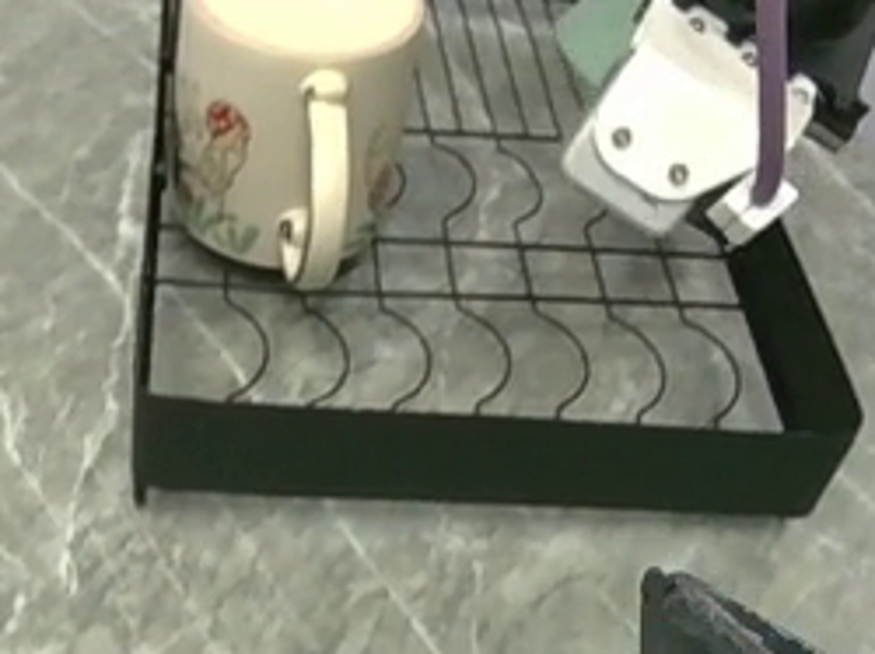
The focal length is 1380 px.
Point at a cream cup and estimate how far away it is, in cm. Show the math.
Pixel: (292, 96)
Edge pixels: (175, 90), (403, 127)
Size in pixels = sqrt((403 - 175)**2 + (127 - 90)**2) = 231 px
True size ~ 9.8 cm
Distance from the camera = focal length * true size / size in pixels = 1380 * 9.8 / 231 = 58.5 cm
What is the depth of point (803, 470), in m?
0.53
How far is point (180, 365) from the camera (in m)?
0.61
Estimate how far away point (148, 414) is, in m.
0.49
